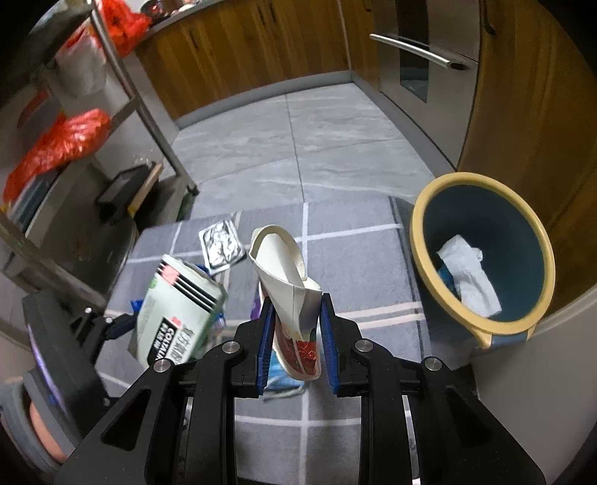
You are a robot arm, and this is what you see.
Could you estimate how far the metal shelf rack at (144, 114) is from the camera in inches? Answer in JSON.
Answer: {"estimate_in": 20.7}
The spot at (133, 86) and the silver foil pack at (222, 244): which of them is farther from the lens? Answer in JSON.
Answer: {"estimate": "spot at (133, 86)"}
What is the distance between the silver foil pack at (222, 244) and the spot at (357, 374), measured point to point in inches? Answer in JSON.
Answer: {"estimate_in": 12.8}
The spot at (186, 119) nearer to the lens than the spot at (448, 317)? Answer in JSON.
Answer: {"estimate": false}
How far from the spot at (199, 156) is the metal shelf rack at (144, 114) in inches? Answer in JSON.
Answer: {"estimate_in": 19.9}
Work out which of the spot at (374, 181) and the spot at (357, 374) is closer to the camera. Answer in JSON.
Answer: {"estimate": "spot at (357, 374)"}
